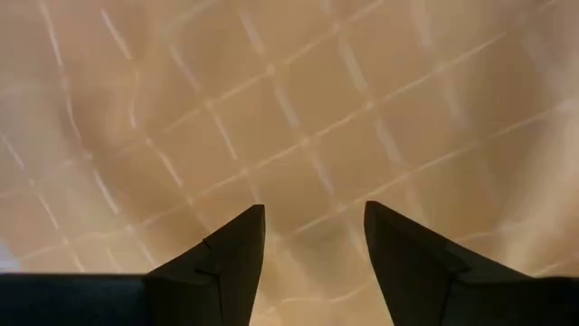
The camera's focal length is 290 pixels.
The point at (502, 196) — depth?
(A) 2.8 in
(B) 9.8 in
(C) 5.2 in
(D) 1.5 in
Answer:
(C) 5.2 in
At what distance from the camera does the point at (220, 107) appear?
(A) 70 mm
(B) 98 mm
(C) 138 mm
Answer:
(C) 138 mm
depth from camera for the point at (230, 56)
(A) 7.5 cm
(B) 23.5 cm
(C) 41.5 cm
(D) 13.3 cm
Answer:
(D) 13.3 cm
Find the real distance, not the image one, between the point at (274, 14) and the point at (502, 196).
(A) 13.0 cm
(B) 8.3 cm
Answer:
(A) 13.0 cm
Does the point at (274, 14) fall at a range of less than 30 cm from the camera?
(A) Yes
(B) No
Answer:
(A) Yes
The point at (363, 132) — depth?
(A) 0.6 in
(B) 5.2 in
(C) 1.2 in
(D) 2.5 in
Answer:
(B) 5.2 in
